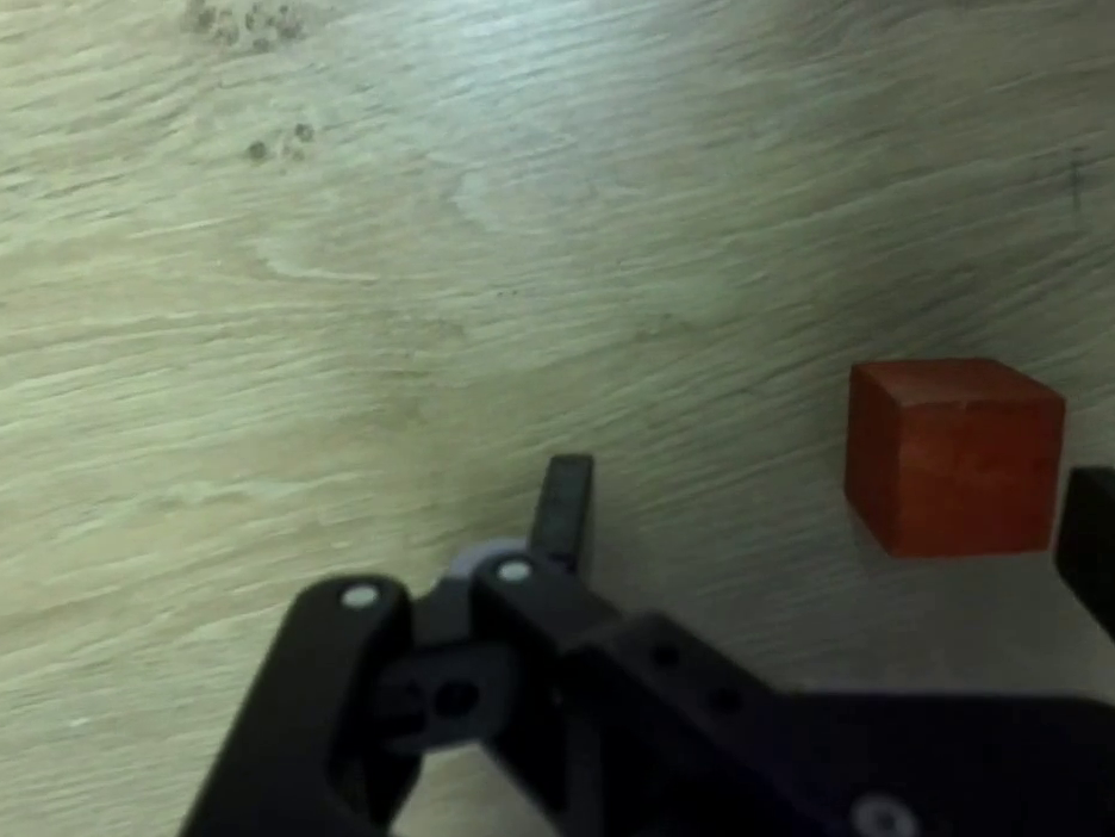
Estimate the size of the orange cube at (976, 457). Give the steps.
Physical size: about 5.2 cm
Opposite edges: (846, 457), (1060, 457)
Size in the image = 1060 - 846 = 214 px
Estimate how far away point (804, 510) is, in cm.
24.1
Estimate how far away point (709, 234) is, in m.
0.217
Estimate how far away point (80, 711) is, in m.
0.239
